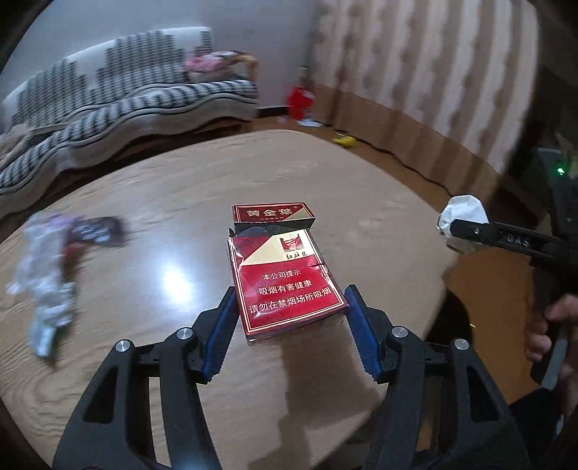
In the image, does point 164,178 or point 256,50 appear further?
point 256,50

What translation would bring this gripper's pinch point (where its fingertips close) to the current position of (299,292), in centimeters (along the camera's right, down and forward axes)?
(0.5, -0.5, -1.8)

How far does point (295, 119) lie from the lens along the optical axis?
2098 millimetres

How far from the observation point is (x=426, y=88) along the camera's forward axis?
118.6 cm

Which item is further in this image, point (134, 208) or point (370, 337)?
point (134, 208)

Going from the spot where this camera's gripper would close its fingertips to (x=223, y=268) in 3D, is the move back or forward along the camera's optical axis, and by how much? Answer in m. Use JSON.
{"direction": "forward", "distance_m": 0.094}

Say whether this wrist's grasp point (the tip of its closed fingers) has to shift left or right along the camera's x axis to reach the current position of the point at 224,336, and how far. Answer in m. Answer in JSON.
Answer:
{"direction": "left", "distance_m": 0.028}

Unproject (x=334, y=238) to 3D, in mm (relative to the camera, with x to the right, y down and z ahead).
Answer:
(57, 5, 279)

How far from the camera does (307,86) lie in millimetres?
2004

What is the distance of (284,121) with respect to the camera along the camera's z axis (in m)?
2.017

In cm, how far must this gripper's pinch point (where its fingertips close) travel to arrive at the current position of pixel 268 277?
2.1

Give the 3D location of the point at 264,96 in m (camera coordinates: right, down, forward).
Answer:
(-0.246, -1.356, 1.883)

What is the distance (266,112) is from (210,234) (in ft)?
7.058

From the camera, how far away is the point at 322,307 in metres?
0.107

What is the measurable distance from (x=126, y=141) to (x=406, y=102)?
6.202ft

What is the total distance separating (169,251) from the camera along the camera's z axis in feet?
0.750

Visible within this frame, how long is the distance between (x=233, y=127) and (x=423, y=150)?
1.430m

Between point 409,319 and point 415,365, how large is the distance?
182mm

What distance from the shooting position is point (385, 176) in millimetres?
439

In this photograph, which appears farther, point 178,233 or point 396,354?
point 178,233

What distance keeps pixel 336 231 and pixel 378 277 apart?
83 millimetres

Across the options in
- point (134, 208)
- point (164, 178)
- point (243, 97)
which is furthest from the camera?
point (243, 97)

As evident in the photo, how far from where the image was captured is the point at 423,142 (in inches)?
56.23

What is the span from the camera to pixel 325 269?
0.125 meters

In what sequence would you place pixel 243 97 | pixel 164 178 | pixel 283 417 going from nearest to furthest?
pixel 283 417 < pixel 164 178 < pixel 243 97

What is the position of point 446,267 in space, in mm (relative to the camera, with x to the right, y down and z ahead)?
(233, 49, 267)

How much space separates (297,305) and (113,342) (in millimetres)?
186
